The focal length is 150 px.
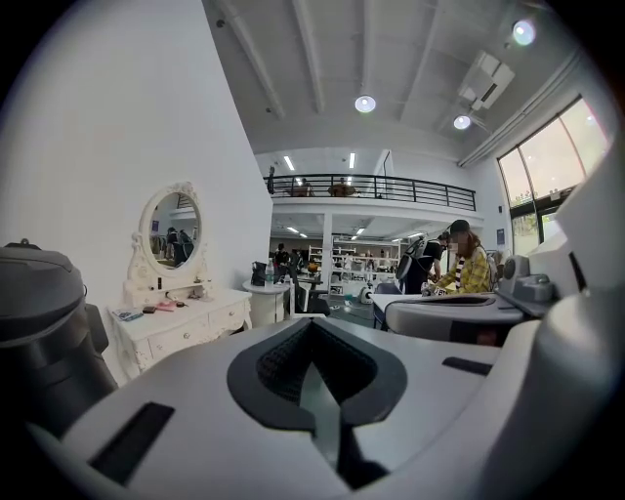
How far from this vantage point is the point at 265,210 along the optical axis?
88.23 inches

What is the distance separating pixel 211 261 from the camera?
119.0 centimetres

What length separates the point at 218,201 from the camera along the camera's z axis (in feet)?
4.005

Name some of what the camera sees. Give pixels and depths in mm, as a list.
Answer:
- dressing table (186,325): 570 mm

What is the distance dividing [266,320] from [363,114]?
5.853m

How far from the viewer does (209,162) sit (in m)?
1.030

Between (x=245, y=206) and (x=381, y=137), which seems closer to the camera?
(x=245, y=206)

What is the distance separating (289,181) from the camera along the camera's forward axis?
4400mm

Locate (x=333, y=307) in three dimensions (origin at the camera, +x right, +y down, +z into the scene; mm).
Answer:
(486, 1305, 3101)

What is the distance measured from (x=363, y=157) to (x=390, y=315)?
20.045 feet

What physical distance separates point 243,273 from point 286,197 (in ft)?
9.453

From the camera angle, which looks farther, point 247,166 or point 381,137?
point 381,137

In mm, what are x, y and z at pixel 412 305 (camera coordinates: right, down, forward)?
(75, 43, 93)

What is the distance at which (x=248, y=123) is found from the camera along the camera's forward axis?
12.158 ft

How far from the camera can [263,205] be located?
2.154m

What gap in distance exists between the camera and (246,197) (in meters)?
1.692

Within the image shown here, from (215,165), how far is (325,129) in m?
4.350

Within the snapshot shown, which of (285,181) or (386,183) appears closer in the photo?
(386,183)
